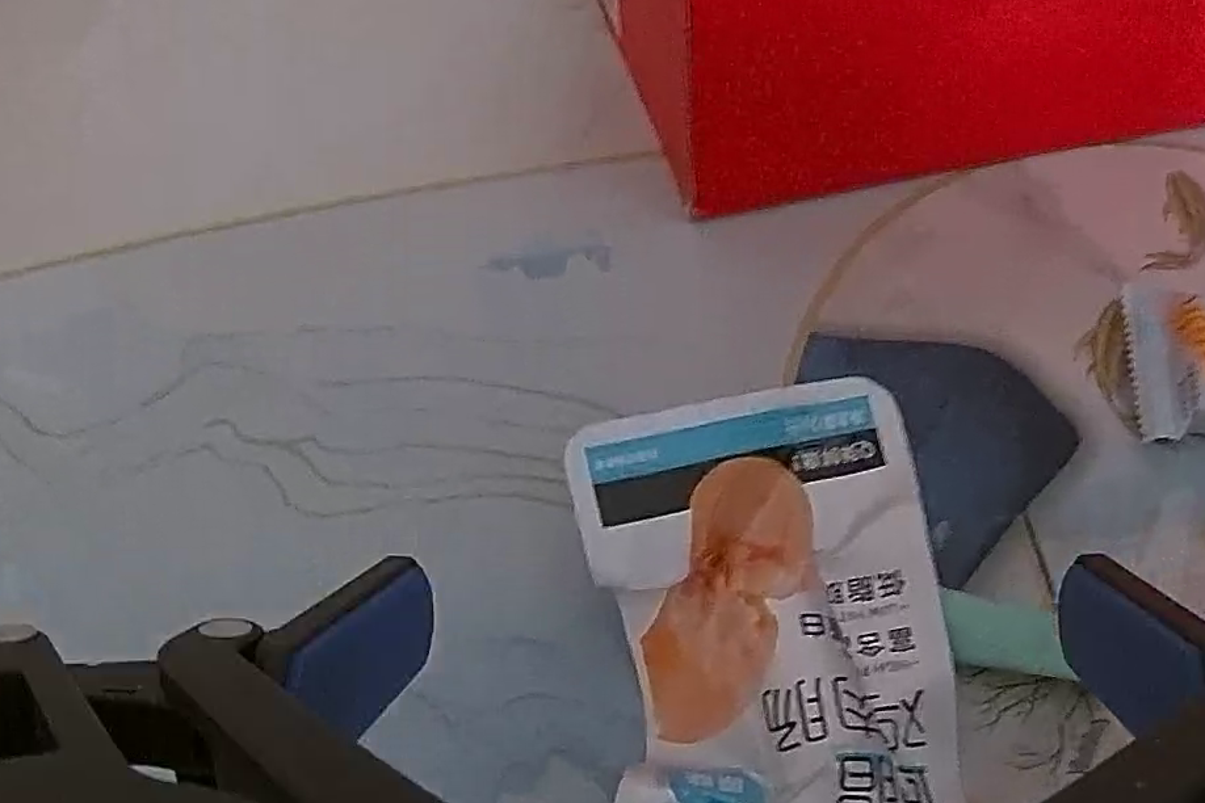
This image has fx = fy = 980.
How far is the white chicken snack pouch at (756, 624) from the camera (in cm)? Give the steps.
Physical size ≈ 6.1 cm
Endpoints: (629, 640), (939, 603)
Apparent size = √((939 − 629)² + (640 − 603)²) = 312 px
Depth = focal length × physical size / apparent size = 980 × 6.1 / 312 = 19.2 cm
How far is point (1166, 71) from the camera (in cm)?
29.0
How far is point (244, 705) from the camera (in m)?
0.076
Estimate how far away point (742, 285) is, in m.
0.263
